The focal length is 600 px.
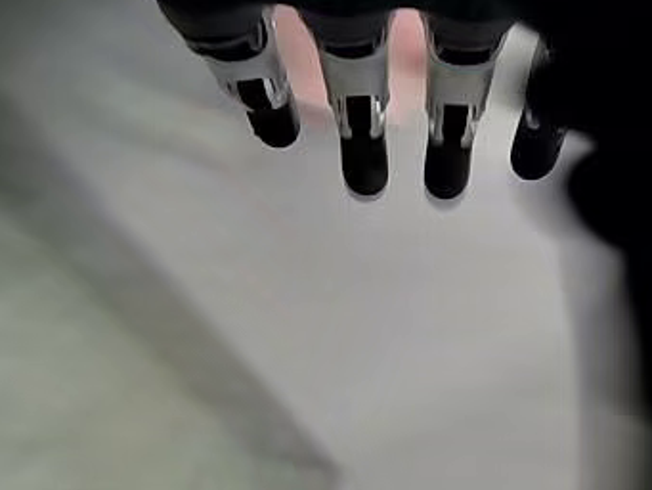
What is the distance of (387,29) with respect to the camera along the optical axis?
133mm

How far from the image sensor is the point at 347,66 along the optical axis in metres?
0.142

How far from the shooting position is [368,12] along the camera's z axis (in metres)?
0.082

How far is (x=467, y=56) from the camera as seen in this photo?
0.132 meters

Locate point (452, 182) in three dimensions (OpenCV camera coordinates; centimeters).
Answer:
(4.0, -2.0, 18.5)

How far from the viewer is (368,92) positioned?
15.5cm

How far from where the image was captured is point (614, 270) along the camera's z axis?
0.236 feet

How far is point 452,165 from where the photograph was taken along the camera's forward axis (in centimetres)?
17.9

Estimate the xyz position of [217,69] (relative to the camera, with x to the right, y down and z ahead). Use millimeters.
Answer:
(-24, -40, 148)

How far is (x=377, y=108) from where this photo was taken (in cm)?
16.4

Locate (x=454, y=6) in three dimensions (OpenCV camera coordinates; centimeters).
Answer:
(1.6, -2.9, 7.4)

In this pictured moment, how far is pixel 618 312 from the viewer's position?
7.6cm
